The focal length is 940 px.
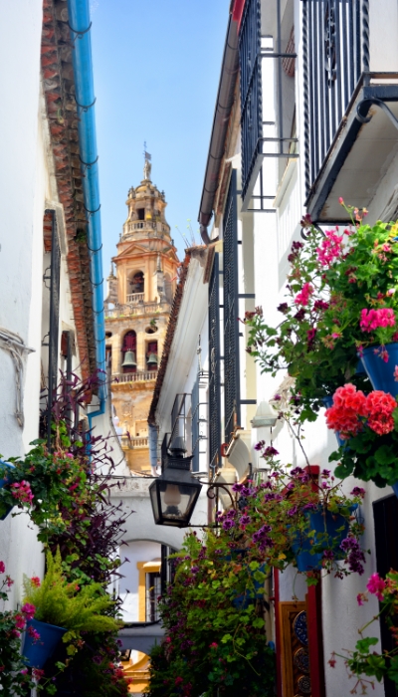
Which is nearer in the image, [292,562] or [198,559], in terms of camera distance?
[292,562]

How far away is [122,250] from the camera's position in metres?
66.2

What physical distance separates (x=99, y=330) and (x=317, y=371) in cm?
1022

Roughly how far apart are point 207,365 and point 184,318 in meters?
2.02

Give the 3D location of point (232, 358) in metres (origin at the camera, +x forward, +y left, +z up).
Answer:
(10.27, -0.36, -0.11)

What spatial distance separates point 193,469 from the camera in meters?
16.8

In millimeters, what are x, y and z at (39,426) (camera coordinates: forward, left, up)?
(8188, 1389, -679)

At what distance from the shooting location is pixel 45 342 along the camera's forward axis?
905 cm

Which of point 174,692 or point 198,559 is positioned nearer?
point 198,559

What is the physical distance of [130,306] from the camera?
223 ft

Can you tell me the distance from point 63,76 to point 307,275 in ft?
15.3

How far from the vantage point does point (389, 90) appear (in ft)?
12.8

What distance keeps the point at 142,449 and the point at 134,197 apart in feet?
62.9

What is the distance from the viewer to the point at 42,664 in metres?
6.07

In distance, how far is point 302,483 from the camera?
5219 mm

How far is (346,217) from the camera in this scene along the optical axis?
5.09 metres

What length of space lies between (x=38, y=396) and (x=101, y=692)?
310cm

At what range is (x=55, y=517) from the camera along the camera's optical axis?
593cm

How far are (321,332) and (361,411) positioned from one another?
60 centimetres

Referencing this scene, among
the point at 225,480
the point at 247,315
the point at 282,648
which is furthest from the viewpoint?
the point at 225,480

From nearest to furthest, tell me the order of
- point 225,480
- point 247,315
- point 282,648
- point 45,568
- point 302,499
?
1. point 247,315
2. point 302,499
3. point 282,648
4. point 45,568
5. point 225,480

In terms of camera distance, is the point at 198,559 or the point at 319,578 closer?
the point at 319,578

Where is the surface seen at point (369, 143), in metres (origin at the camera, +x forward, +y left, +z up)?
(4.36, -0.79, 0.95)
